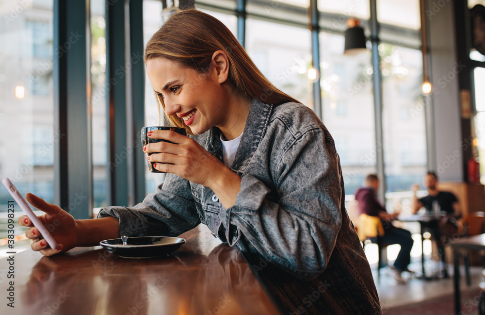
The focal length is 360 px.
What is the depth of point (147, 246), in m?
0.82
